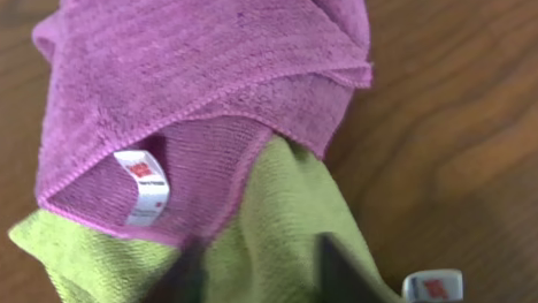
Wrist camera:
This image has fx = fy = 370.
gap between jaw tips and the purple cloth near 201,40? 0.101 m
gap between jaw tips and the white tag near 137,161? 0.081 m
